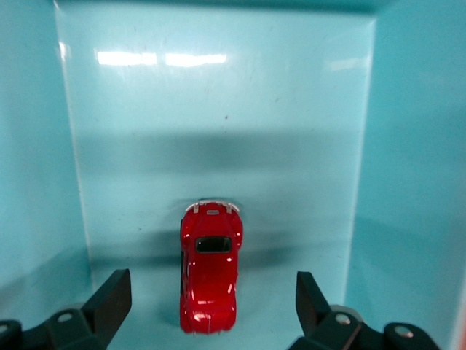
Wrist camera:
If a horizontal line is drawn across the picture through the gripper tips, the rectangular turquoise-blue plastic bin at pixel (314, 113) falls above it.
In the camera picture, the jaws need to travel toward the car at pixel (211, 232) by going up.
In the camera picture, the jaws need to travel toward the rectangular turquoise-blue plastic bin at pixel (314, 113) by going up.
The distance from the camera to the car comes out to 187 millimeters.
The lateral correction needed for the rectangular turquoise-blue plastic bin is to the right.
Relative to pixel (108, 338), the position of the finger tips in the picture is higher.
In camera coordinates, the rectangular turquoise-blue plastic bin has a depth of 214 millimeters.
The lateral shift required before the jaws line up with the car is 4 millimeters to the left.
